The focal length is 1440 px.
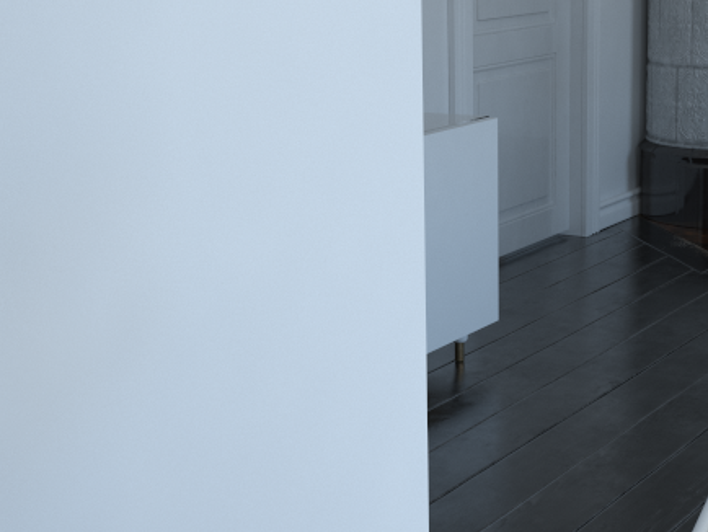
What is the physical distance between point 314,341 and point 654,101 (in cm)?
580

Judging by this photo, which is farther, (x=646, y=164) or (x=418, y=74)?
(x=646, y=164)

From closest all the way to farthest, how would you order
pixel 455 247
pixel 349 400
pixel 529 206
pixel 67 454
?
pixel 67 454, pixel 349 400, pixel 455 247, pixel 529 206

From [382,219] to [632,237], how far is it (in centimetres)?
545

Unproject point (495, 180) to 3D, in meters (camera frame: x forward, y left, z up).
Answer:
(4.21, -0.41, 0.25)

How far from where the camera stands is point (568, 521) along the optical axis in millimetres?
3168

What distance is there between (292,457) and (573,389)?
3.51m

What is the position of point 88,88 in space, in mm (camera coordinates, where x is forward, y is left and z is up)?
(488, 91, 61)

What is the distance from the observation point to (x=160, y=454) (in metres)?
0.54

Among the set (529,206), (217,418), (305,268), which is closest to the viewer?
(217,418)

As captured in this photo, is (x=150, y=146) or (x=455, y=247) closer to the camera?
(x=150, y=146)

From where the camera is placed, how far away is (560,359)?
4.32 meters

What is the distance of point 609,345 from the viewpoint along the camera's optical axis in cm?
447

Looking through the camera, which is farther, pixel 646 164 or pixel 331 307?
pixel 646 164

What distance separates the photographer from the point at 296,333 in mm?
603

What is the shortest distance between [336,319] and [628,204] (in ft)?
19.2

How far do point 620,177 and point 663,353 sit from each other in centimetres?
203

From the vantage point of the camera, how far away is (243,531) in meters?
0.59

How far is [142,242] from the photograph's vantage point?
518 millimetres

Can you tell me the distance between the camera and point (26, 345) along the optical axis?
0.48 m

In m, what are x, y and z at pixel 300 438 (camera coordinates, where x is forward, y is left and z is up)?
(0.61, 0.02, -0.07)

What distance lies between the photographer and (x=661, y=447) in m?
3.59

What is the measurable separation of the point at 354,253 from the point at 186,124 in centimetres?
13
